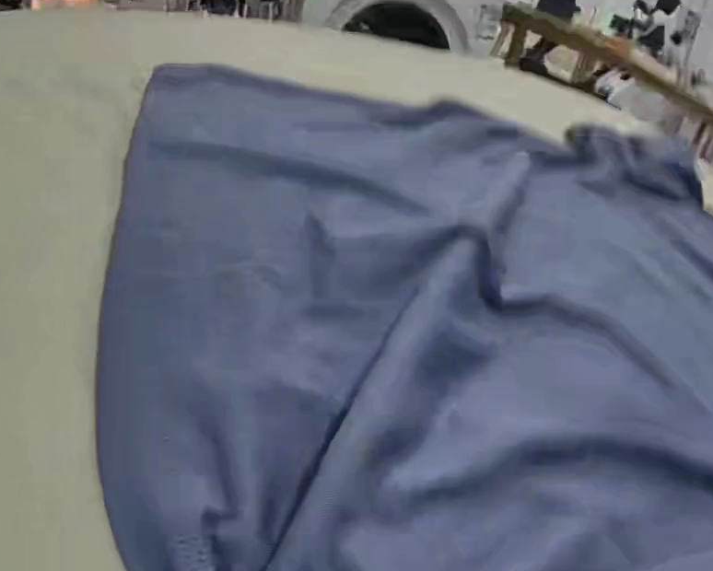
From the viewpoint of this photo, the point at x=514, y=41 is 1.670 metres away.
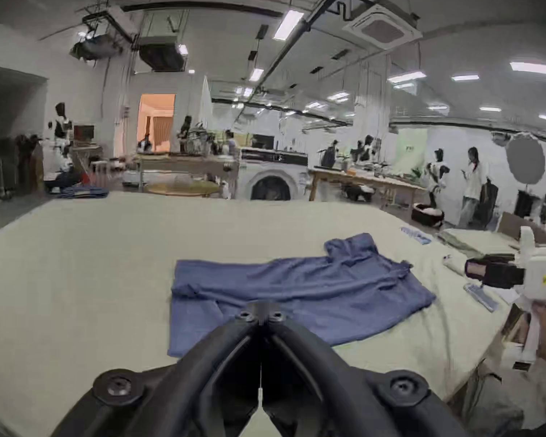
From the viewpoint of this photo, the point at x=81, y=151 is 2.796 metres away.
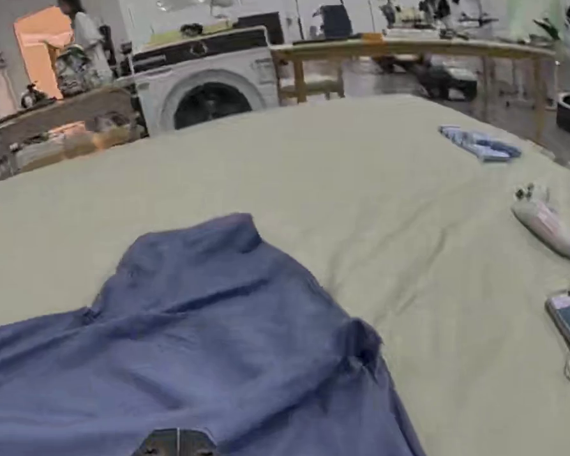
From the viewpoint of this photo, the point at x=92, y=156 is 0.952 metres away.
